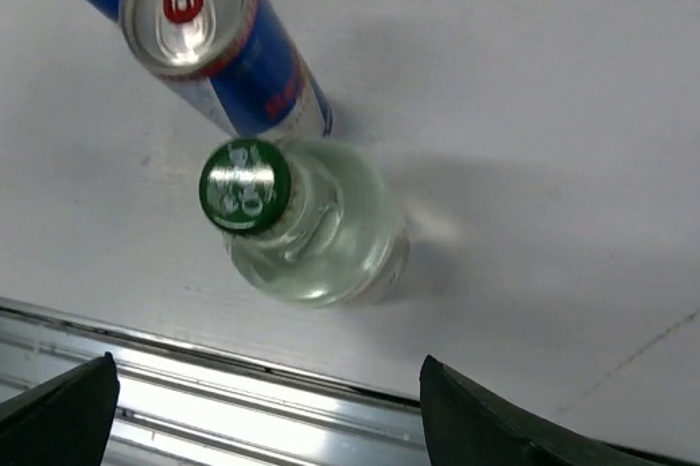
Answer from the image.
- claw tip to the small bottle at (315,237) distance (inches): 1.7
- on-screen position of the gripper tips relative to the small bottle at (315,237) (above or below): below
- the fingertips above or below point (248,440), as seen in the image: above
